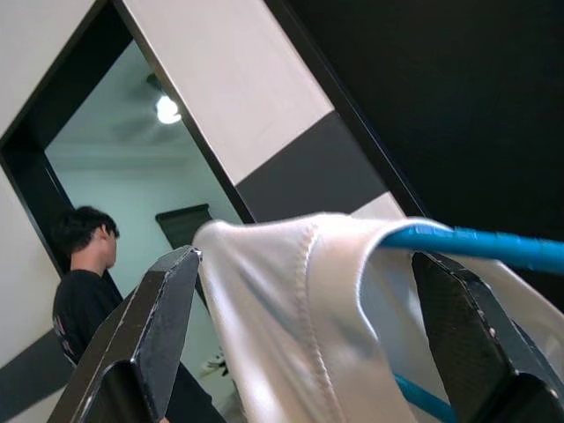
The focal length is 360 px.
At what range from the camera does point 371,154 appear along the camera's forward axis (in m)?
0.836

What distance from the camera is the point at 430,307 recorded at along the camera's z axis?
3.70 inches

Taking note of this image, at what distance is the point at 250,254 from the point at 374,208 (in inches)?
29.47

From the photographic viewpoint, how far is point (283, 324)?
0.106 meters

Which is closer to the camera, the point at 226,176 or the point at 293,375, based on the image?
the point at 293,375

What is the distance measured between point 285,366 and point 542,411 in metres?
0.064

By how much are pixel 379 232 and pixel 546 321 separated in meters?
0.064

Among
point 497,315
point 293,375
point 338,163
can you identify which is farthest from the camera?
point 338,163

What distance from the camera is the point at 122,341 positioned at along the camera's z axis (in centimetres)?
6.9

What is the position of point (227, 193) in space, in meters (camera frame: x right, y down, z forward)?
(-0.158, -0.044, 1.032)

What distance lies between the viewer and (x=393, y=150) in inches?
34.56

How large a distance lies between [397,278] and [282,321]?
0.038 m

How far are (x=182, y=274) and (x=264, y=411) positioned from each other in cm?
4.8

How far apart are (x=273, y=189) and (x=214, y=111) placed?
0.962 ft

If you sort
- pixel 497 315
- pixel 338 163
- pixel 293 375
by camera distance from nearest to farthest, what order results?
pixel 497 315
pixel 293 375
pixel 338 163

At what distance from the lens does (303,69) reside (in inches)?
34.72

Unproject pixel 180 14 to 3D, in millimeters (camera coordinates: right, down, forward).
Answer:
(-296, -561, 1033)

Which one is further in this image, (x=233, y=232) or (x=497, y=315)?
(x=233, y=232)

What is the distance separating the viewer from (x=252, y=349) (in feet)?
0.375

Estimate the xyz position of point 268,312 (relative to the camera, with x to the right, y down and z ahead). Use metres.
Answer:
(-0.004, 0.032, 0.110)

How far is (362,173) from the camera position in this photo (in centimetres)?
83.8

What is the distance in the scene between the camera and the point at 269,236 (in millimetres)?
114

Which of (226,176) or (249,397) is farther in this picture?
(226,176)
